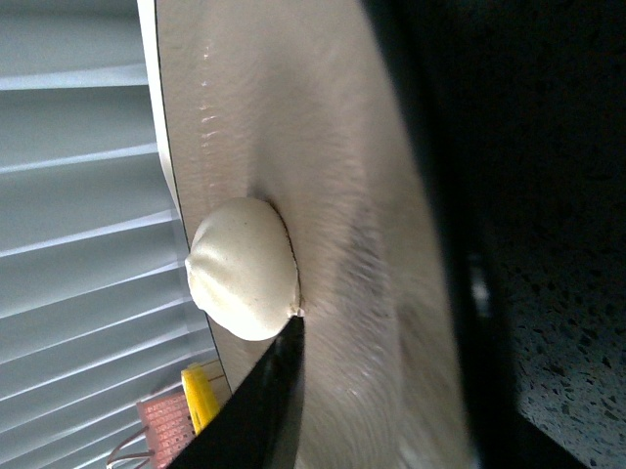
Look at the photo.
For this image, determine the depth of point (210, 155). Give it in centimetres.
Its depth is about 18.9 cm.

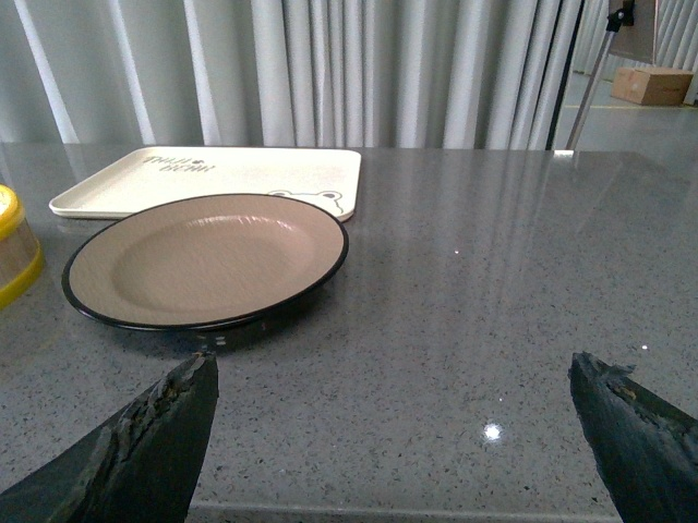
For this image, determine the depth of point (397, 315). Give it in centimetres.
Its depth is about 36.2 cm.

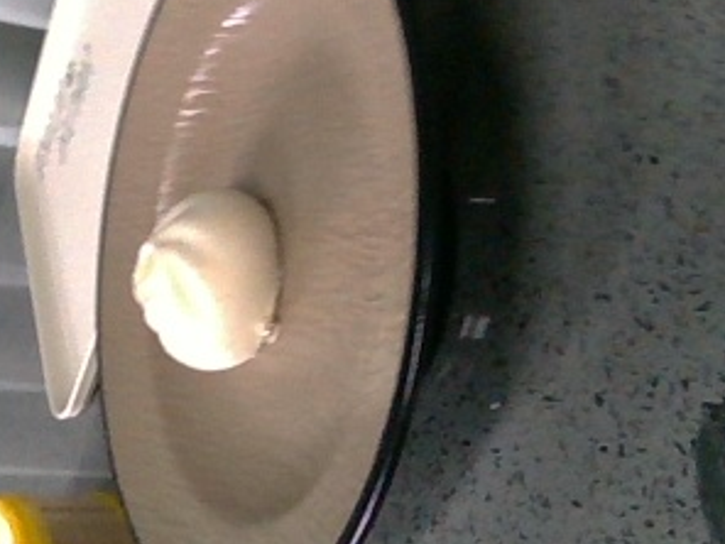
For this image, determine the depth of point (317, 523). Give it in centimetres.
Its depth is about 24.2 cm.

